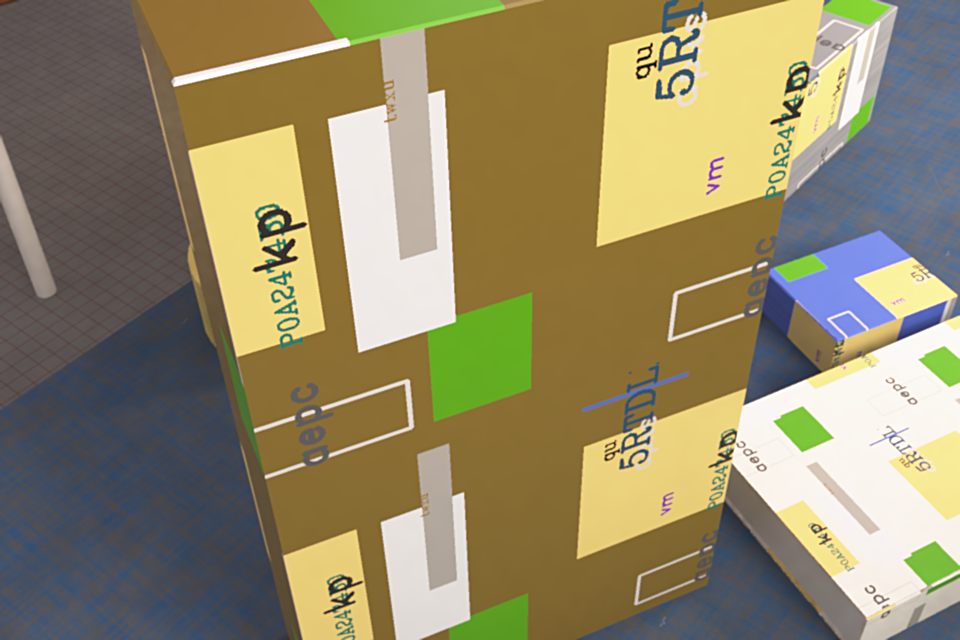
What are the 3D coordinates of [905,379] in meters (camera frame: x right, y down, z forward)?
(0.221, 0.031, 0.590)

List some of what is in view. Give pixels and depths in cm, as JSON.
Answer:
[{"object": "box", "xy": [854, 300], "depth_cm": 63.7}]

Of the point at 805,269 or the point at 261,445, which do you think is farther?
the point at 805,269

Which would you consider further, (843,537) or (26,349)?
(26,349)

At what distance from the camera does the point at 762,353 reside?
0.648 metres

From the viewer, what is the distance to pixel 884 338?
0.633 meters

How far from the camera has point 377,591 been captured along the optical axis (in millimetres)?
427

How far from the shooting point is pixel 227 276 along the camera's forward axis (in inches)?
12.04

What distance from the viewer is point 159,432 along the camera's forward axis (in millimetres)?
614

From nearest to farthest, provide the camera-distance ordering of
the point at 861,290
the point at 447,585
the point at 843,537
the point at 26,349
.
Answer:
1. the point at 447,585
2. the point at 843,537
3. the point at 861,290
4. the point at 26,349

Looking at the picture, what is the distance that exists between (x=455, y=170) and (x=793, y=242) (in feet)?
1.493

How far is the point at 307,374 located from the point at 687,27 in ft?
0.490

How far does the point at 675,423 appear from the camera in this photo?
0.439m

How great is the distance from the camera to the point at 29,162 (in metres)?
1.865

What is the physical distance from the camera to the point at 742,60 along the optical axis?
1.096 ft

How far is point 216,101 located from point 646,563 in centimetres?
30.8

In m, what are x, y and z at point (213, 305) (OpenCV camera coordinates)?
(-0.082, -0.004, 0.351)

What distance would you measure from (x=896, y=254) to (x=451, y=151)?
435 millimetres
